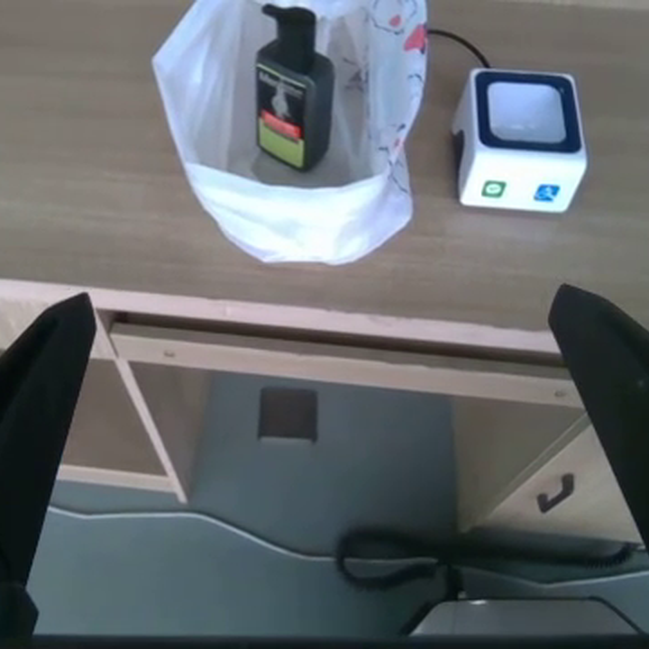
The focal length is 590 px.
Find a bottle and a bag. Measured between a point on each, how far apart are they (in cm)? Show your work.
Bottle: at (287, 100), depth ≈ 48.1 cm
Bag: at (283, 215), depth ≈ 41.8 cm
Difference in the image plane ≈ 10.8 cm
Depth difference = 48.1 - 41.8 = 6.3 cm
Total distance = √(difference in the image plane² + depth difference²) = √(10.8² + 6.3²) = 12.5 cm
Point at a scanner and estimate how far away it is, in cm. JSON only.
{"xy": [521, 139], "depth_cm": 48.6}
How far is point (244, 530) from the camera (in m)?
1.066
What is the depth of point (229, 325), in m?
0.555
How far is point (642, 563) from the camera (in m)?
1.058
